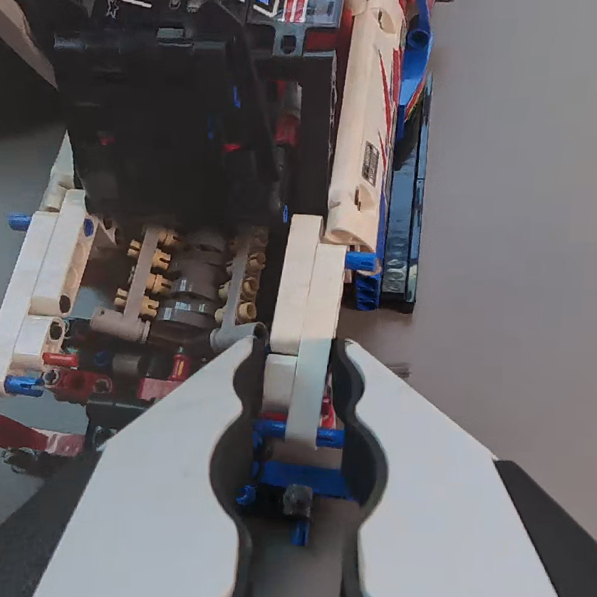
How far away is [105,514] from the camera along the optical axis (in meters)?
0.079

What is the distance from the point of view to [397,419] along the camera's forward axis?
101mm

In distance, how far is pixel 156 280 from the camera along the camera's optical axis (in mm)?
170

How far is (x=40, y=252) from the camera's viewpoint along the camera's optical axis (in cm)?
16.2

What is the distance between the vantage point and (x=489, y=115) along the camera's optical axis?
230 millimetres

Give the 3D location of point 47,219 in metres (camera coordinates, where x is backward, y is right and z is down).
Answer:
(-0.167, -0.070, -0.019)

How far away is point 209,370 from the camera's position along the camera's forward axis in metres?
0.116

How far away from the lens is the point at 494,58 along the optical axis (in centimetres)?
24.2

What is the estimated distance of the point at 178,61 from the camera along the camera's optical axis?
0.136 metres

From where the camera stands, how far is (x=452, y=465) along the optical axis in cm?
8.9
